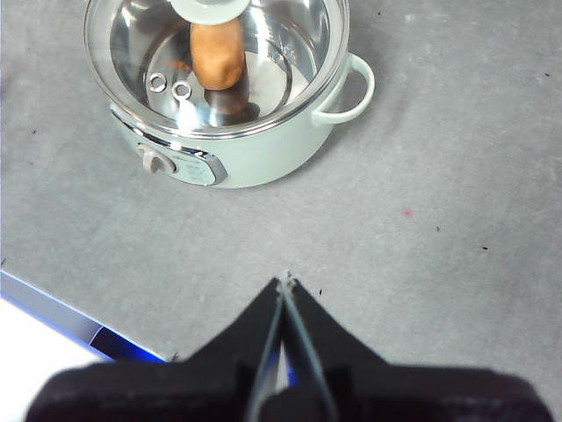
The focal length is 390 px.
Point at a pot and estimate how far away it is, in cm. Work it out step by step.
Position in the image: (255, 149)
Endpoints: (106, 94), (373, 94)
Size in pixels = 373 - 106 = 267 px
Physical size: about 23.4 cm
Depth = focal length * physical size / size in pixels = 390 * 23.4 / 267 = 34.2 cm
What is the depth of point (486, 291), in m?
0.422
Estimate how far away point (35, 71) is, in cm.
50.5
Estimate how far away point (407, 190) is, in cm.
45.6
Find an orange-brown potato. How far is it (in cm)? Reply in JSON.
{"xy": [217, 52], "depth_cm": 37.3}
